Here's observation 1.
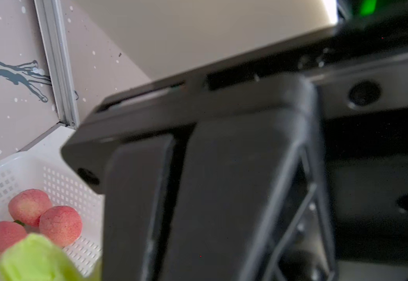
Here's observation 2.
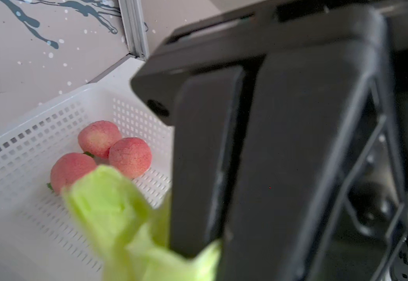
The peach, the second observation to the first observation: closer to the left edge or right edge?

Left edge

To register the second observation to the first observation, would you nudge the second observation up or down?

Down

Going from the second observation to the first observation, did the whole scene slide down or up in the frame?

Down

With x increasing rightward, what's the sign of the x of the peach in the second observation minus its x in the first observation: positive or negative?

Positive

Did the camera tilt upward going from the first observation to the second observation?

No

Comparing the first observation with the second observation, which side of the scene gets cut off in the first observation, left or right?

Left

